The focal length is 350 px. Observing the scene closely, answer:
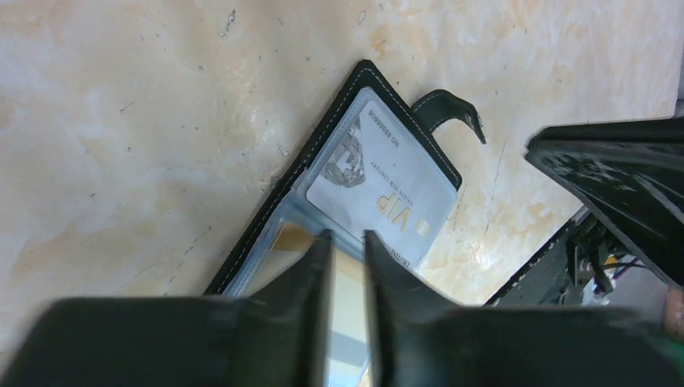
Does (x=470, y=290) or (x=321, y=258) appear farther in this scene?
(x=470, y=290)

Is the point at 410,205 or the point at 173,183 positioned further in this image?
the point at 410,205

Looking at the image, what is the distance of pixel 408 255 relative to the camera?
0.632 ft

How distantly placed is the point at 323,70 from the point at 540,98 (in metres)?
0.20

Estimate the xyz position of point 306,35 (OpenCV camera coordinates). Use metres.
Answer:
(-0.017, -0.065, 0.144)

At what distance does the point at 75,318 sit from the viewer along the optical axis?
0.112 ft

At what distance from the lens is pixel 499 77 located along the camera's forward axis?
0.23 metres

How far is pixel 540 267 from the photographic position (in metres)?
0.32

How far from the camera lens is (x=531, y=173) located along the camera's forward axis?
0.28 m

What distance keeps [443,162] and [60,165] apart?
17.2 cm

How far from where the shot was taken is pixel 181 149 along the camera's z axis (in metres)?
0.12

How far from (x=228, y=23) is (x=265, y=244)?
0.276ft

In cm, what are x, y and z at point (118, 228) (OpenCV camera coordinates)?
(-7.8, 1.2, 11.7)

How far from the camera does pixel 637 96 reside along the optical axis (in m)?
0.39

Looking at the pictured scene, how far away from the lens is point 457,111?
0.675ft

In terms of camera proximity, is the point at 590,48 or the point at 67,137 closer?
the point at 67,137

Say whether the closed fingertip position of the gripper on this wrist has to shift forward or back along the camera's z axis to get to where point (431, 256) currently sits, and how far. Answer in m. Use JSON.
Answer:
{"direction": "forward", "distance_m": 0.074}

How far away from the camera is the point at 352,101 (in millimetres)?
155

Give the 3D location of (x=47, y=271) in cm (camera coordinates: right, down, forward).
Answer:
(-9.4, 2.4, 10.8)

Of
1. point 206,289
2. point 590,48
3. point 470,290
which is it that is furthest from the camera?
point 590,48

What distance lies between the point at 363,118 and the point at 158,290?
0.352 feet

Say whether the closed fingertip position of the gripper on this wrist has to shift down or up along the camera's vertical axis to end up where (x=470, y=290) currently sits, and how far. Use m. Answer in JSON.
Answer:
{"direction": "down", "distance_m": 0.053}

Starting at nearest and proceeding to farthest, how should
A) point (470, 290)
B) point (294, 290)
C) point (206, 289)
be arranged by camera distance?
point (294, 290)
point (206, 289)
point (470, 290)

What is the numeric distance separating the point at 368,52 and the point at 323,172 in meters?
0.06

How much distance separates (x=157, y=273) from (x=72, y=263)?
2.6 centimetres

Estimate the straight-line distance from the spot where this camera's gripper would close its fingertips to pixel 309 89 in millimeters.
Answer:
66

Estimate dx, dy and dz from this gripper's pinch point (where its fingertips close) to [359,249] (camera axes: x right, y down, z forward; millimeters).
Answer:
(6, 8, 20)
